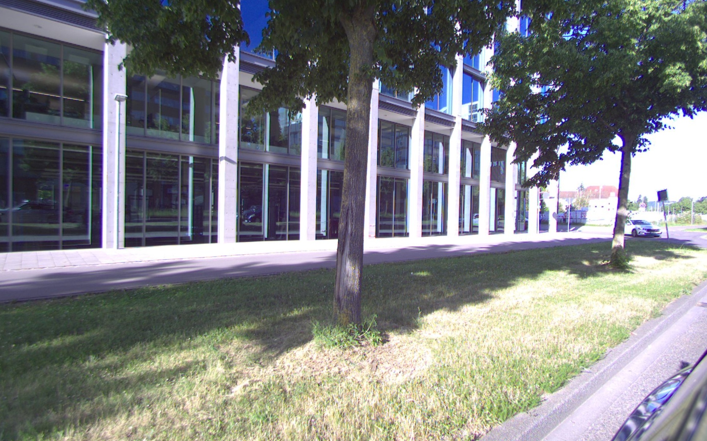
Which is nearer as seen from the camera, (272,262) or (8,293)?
(8,293)

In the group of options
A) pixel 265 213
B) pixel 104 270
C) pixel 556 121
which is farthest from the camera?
pixel 265 213

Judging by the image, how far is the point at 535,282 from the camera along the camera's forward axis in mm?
7981

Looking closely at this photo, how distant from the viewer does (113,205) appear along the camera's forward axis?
38.8 feet

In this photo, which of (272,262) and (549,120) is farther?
(549,120)

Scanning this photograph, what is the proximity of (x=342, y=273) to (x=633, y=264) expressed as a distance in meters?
8.80

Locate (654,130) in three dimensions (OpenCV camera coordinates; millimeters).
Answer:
(9351, -2688, 11886)

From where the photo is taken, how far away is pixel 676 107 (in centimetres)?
1128

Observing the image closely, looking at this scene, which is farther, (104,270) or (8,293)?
(104,270)

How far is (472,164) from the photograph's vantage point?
104 ft

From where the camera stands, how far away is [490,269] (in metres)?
9.63

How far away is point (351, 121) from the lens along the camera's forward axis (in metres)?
4.17

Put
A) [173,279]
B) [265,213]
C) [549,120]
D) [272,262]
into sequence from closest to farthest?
[173,279], [272,262], [549,120], [265,213]

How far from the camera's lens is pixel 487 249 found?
15711mm

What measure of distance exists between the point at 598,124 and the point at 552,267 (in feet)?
15.0

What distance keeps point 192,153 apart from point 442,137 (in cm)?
1851

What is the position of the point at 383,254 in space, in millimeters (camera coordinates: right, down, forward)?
(1000, 1095, 12907)

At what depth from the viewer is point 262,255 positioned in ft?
37.0

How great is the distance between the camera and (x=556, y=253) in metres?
13.7

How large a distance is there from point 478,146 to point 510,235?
9427 millimetres

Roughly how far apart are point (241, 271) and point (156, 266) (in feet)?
7.09

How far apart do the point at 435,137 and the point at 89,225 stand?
2218 centimetres

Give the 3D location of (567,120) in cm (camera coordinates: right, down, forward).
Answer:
(560, -252, 1001)
